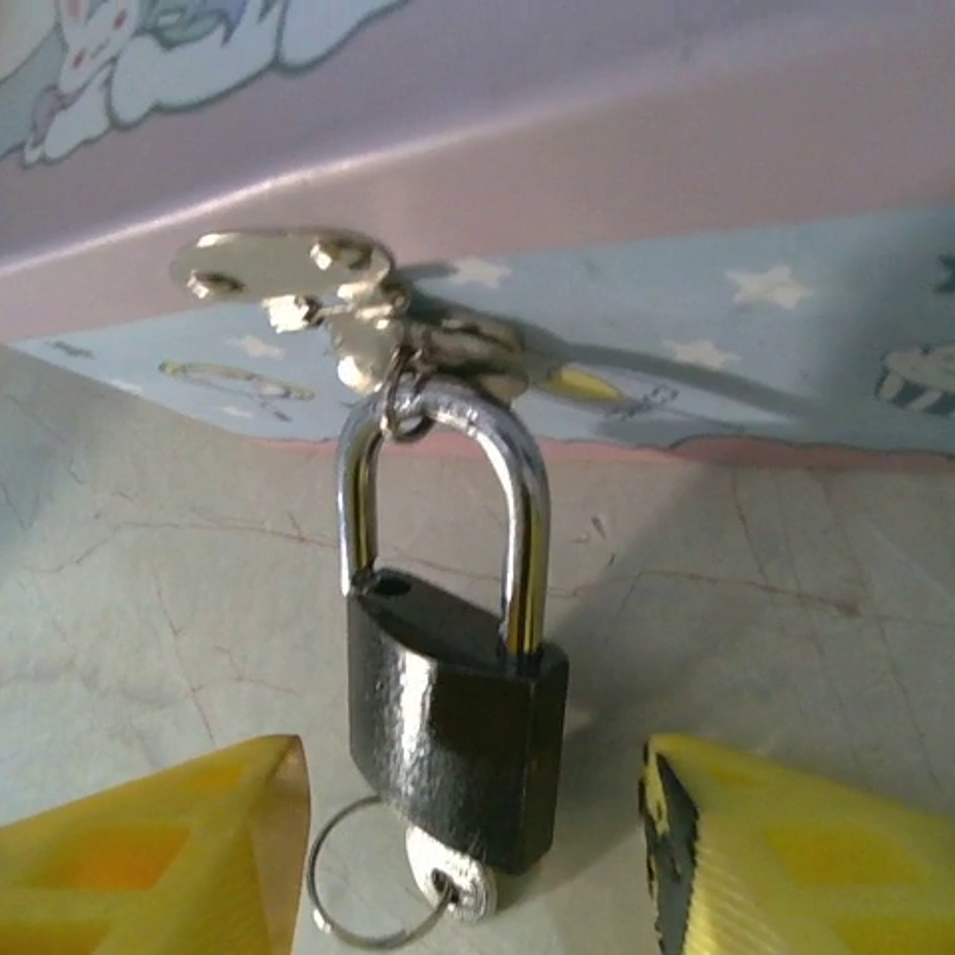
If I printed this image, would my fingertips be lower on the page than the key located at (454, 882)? no
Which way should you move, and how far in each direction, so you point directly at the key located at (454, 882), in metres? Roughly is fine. left: 0.00 m, down: 0.03 m
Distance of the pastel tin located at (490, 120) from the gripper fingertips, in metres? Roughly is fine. 0.07 m
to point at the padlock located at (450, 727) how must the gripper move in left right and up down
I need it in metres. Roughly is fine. left: 0.00 m, up: 0.01 m
